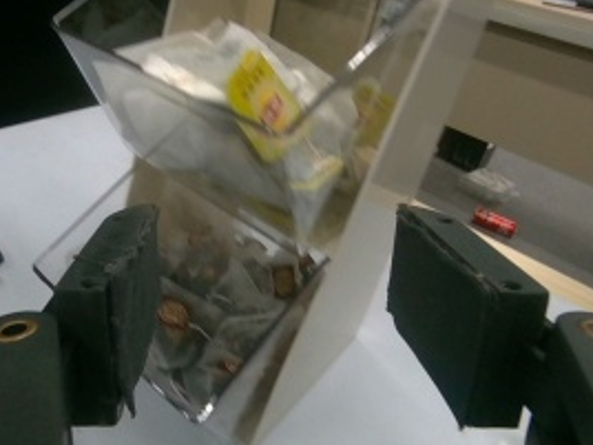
Q: Could you estimate how far the box at (x=262, y=162) is from the camera (mm)? No need to be exact. Format: JSON
A: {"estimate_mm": 168}
